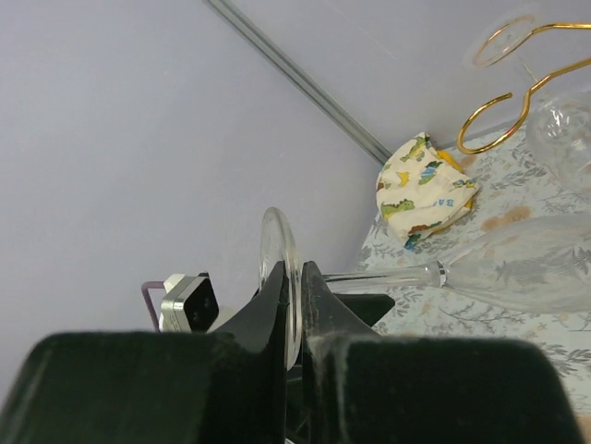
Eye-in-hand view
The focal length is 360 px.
Find the distance between point x=250, y=338 and the camera. Use inches.
3.0
Find the distance between point x=554, y=38 and the camera. Use inches.
22.8
depth from camera for point x=18, y=217
Use inches.
23.7
How far off is point x=289, y=24 from whoever took this picture? Use inches.
31.0
Check which of point x=94, y=289 and point x=289, y=49 is farther from the camera.
point x=289, y=49
Depth of point x=343, y=21 from the viewer? Use inches.
28.5
